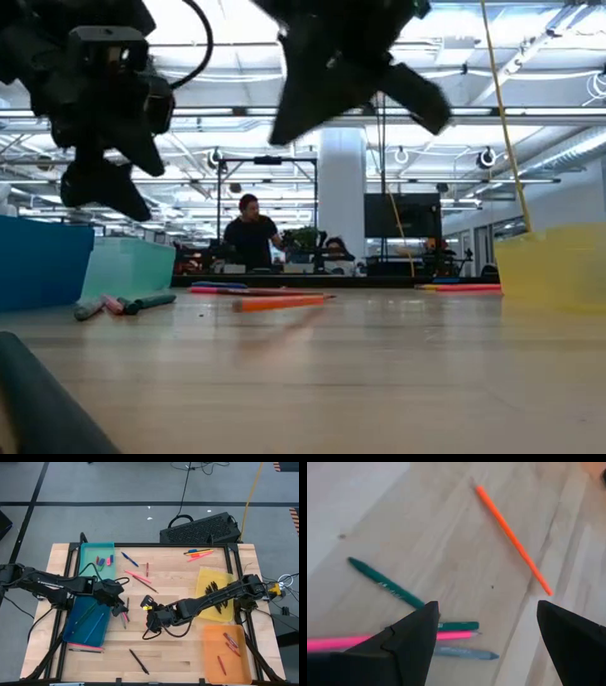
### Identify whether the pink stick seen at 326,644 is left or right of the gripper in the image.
Left

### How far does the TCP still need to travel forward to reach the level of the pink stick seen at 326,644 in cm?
Approx. 1.8 centimeters

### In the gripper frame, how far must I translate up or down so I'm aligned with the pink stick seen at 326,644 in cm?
3.8 centimeters down

